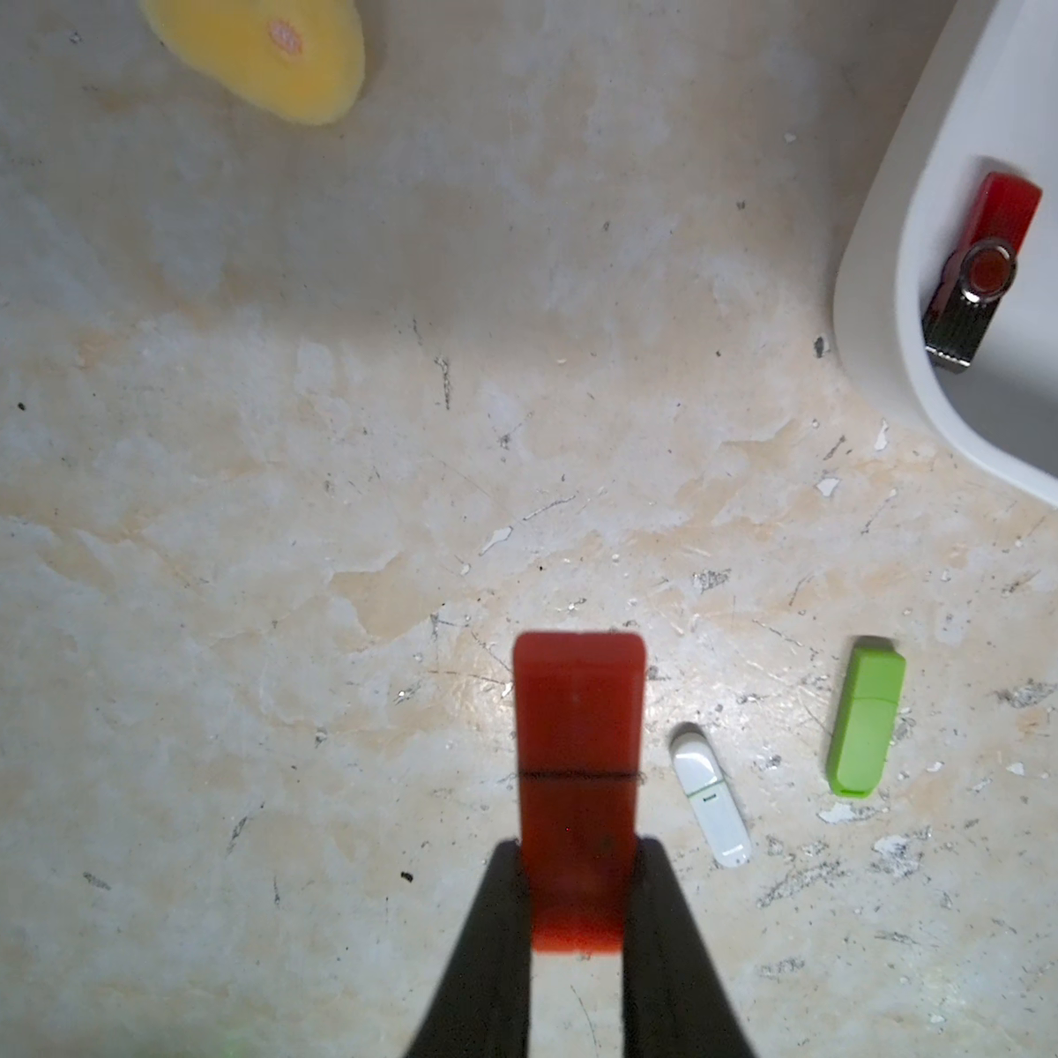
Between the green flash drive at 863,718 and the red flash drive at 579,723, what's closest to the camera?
Looks like the red flash drive.
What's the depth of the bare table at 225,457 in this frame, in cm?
Roughly 21.0 centimetres.
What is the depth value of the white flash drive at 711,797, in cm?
I'd estimate 23.5 centimetres.
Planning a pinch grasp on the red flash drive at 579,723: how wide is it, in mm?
Close to 15 millimetres.
